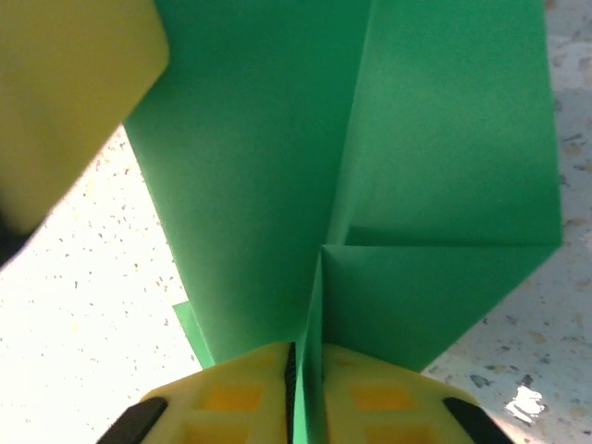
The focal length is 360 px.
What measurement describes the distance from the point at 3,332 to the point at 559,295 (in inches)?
10.99

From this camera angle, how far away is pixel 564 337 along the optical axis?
0.08 metres

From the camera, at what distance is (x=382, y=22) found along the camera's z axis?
0.243 ft

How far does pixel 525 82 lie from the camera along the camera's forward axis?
2.74 inches

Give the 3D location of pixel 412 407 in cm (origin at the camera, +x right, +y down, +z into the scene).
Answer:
(1.9, 3.1, 6.1)

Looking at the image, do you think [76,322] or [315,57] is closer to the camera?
[315,57]

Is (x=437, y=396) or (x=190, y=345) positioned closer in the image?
(x=437, y=396)

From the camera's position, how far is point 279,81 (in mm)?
82

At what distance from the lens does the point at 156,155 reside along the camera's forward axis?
0.09 meters

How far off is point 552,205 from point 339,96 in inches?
1.98

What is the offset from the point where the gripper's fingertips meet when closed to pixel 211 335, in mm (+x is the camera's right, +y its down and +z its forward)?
(-27, -2, 14)

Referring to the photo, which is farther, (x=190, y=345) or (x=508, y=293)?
(x=190, y=345)

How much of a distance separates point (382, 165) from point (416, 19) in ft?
0.10

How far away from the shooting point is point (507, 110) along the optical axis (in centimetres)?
7.1

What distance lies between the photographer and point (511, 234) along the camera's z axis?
76mm

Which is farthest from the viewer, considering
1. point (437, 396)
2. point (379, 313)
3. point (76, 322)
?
point (76, 322)

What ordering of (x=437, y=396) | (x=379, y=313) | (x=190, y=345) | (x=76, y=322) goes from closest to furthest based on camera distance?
(x=437, y=396)
(x=379, y=313)
(x=190, y=345)
(x=76, y=322)

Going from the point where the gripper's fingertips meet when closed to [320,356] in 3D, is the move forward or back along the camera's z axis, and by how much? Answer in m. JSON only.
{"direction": "back", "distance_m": 0.018}

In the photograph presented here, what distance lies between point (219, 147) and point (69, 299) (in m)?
0.14

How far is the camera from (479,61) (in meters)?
0.07

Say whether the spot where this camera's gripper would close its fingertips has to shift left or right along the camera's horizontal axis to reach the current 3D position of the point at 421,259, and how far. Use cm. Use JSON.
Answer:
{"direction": "right", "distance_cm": 2.6}

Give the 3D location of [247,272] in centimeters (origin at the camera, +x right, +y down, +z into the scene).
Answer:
(-1.4, 1.3, 9.8)

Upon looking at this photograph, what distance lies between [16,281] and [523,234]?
23.8 cm

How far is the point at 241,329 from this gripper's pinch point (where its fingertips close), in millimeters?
22

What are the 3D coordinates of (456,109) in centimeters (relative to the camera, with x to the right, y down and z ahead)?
(3.3, -2.4, 7.4)

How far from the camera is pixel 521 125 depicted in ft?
0.23
